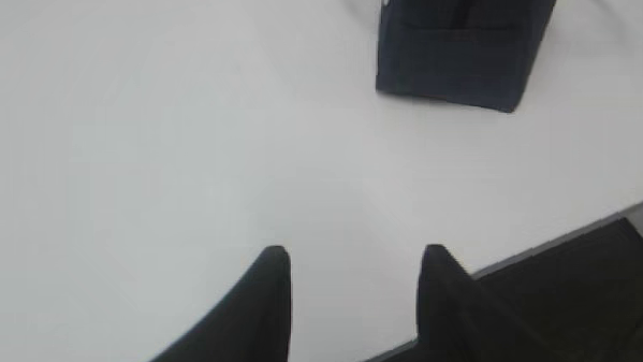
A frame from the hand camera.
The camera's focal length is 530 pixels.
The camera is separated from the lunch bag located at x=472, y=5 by 35.1 cm.
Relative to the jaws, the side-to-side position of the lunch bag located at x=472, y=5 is 8.1 cm right.
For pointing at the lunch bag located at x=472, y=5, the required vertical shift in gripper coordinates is up.
